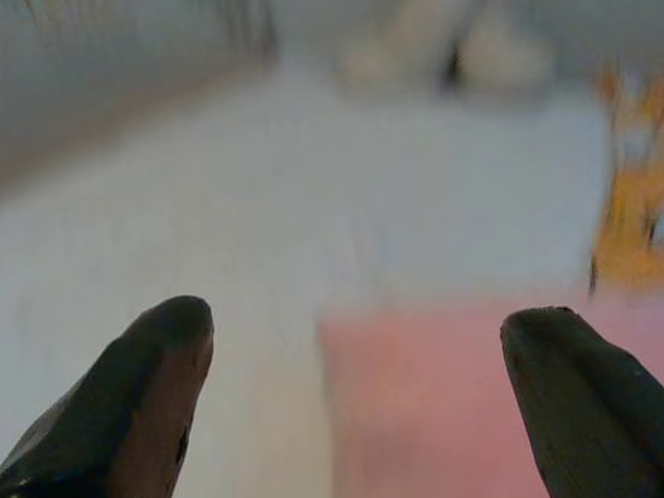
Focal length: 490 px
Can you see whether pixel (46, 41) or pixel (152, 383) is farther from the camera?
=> It's pixel (46, 41).
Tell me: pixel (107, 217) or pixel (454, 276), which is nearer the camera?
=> It's pixel (454, 276).
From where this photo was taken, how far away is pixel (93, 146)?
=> Looks like 87 cm.
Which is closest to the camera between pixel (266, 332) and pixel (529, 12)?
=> pixel (266, 332)
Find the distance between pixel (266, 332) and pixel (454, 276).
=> My estimate is 21 cm.
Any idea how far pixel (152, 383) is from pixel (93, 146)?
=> roughly 92 cm
